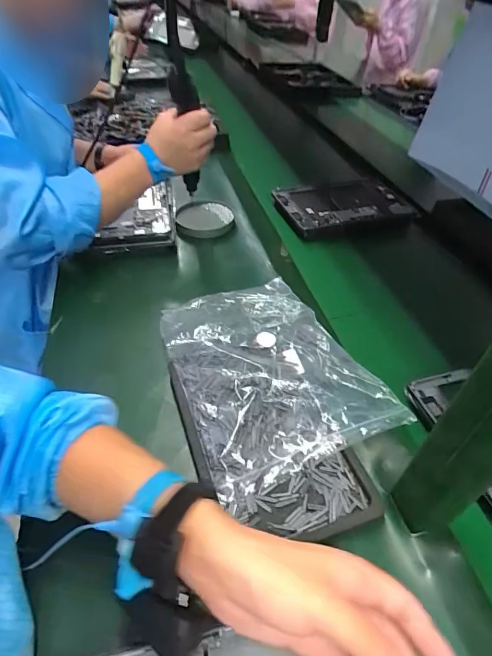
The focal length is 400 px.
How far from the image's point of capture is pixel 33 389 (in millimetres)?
323

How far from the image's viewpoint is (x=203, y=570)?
23.5cm

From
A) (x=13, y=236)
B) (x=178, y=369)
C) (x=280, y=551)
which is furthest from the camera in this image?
(x=13, y=236)

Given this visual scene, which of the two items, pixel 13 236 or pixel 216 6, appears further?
pixel 216 6

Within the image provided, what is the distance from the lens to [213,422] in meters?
0.422

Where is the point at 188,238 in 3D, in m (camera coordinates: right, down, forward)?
(-0.105, -0.163, 0.721)

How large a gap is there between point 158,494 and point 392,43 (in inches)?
92.21

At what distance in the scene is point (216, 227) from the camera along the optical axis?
2.384 ft

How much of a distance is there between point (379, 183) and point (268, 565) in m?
0.819

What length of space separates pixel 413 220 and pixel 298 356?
18.92 inches

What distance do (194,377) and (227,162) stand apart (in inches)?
24.99

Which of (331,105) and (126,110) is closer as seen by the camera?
(126,110)

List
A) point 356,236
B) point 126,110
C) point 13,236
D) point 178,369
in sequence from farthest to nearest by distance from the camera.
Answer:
point 126,110 > point 356,236 > point 13,236 > point 178,369

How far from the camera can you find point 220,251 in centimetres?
69.5

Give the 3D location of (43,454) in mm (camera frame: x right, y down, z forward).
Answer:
(-153, 96, 300)

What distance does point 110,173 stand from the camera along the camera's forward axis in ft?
2.099

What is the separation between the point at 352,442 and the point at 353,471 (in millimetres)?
28

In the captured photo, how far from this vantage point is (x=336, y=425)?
0.422 metres

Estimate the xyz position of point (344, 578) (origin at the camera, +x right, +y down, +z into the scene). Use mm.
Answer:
(56, 142, 226)

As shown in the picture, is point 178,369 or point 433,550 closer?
point 433,550

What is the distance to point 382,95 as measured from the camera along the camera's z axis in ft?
4.435

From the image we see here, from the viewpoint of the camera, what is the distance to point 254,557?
0.227m

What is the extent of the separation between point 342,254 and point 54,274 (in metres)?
0.500
